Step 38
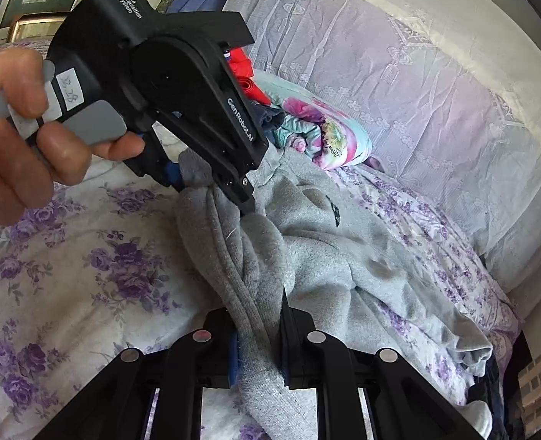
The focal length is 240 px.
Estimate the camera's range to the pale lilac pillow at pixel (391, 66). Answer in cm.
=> 62.6
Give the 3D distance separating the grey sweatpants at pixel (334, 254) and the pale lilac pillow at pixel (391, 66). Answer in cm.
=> 78.7
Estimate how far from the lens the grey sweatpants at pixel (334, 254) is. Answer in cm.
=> 23.6
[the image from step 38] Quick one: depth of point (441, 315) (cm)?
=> 33.3
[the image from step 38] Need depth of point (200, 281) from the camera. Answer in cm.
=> 15.4
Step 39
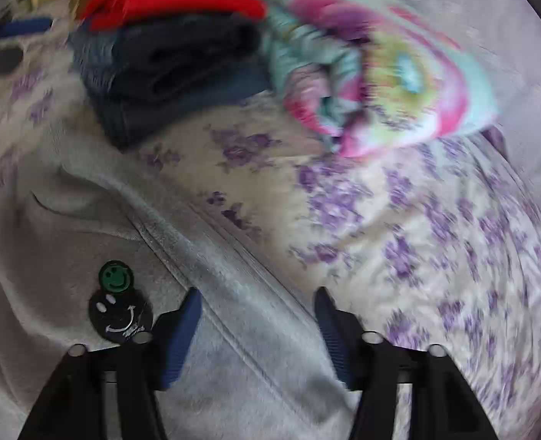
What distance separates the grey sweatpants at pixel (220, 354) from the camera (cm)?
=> 13.3
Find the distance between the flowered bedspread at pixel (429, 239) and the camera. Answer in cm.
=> 20.5
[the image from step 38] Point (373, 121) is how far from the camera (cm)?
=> 73.7
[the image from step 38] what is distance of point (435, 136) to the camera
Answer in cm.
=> 63.7
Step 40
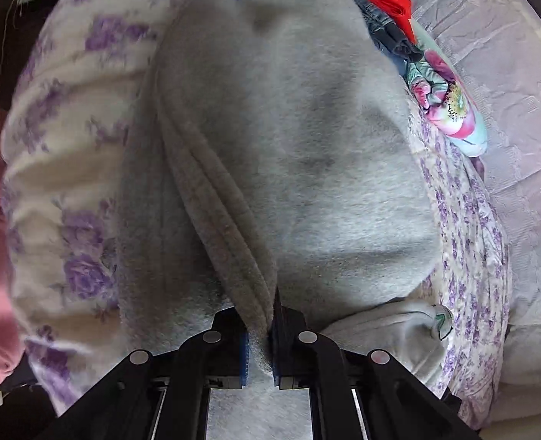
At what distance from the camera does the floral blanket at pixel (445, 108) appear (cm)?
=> 34.9
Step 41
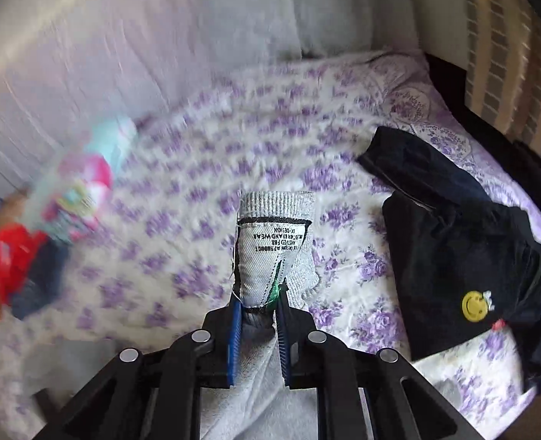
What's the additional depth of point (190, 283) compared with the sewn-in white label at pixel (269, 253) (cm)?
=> 25.3
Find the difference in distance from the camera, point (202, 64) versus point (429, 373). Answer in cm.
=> 37.9
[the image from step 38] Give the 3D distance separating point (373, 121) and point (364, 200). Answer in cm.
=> 34.6
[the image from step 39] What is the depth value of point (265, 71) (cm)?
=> 19.8
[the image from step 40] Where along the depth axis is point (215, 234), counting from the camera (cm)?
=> 9.7
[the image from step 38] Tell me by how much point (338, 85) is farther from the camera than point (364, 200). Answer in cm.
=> 14.2
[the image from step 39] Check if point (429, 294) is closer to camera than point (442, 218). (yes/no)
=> yes
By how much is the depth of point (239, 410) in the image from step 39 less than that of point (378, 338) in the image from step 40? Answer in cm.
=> 2.3
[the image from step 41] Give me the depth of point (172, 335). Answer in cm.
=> 30.0
